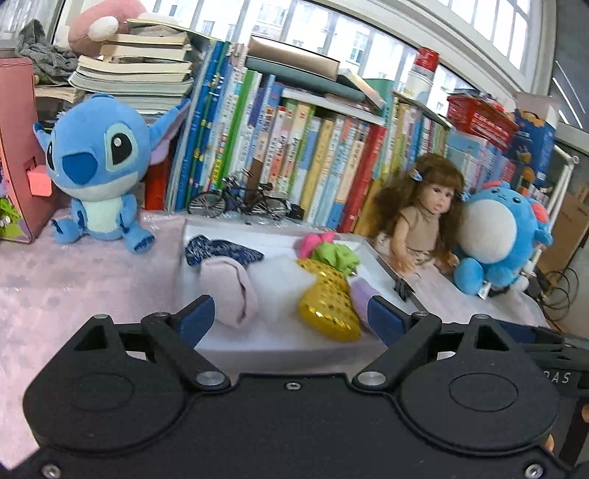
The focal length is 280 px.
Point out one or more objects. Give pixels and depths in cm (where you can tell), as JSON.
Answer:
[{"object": "Stitch plush", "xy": [98, 177], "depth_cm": 24.3}, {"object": "dark blue patterned pouch", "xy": [221, 250]}]

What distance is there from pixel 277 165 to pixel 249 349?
342 mm

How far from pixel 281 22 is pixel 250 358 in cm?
76.0

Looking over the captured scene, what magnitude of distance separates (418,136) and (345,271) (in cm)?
39.7

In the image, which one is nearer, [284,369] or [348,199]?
[284,369]

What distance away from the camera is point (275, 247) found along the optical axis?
0.425m

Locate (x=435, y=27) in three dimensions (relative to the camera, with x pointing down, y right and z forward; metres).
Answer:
(-0.560, 0.391, 0.517)

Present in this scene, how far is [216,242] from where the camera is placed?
13.30 inches

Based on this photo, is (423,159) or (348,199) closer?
(423,159)

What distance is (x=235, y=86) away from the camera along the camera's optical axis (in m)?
0.382

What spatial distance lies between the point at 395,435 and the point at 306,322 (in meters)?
0.249

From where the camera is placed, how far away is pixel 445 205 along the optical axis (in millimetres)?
455

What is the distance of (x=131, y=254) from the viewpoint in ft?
1.009

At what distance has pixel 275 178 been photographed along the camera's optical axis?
0.504m

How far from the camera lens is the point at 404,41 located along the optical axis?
1.867 feet

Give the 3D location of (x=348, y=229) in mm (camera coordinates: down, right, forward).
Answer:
(-7, 114, 561)

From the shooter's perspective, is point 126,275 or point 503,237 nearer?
point 126,275

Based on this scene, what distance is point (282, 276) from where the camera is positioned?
29.2cm
